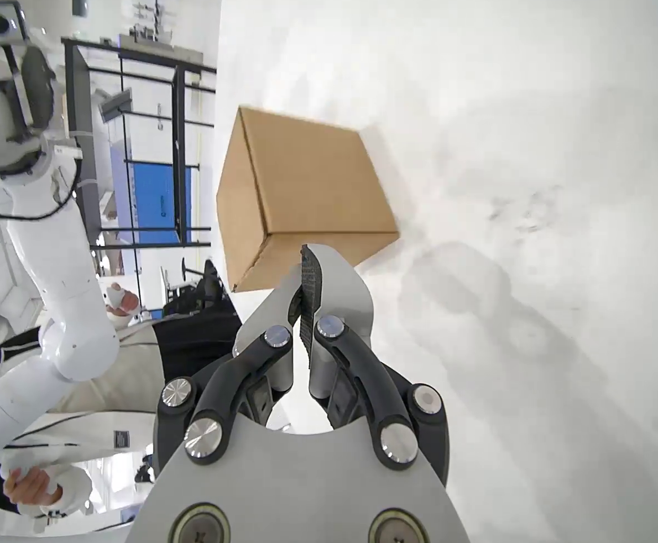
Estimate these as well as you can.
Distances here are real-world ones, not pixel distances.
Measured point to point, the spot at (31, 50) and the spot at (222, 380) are 266 mm apart.
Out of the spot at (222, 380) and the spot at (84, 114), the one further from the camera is the spot at (84, 114).
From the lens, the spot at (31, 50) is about 144 mm away.
